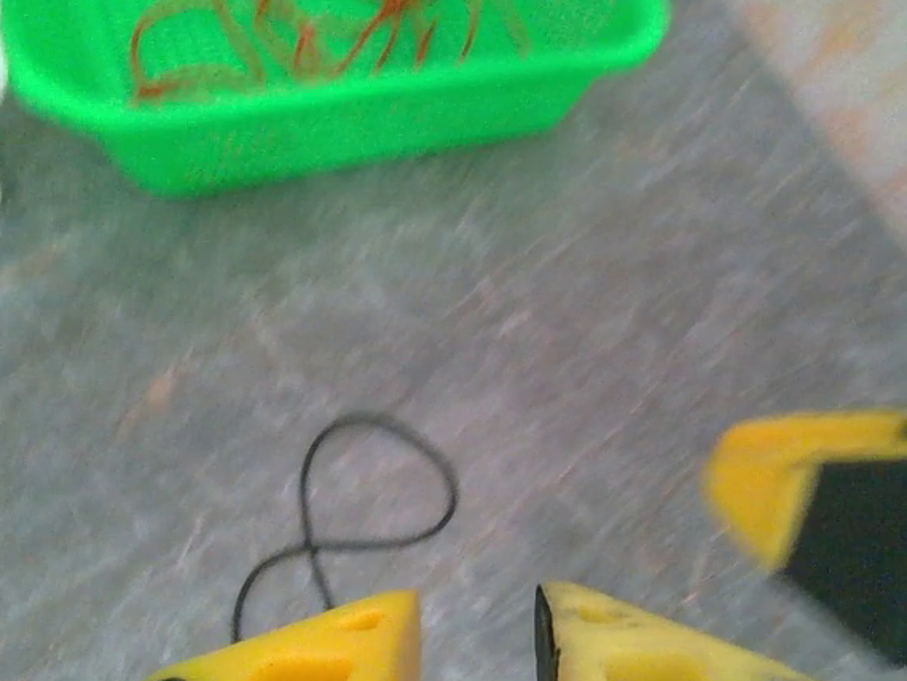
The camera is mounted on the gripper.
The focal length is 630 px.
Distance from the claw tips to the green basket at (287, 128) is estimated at 30.8 centimeters.
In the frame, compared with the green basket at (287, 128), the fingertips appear lower.
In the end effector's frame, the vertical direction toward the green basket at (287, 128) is up.
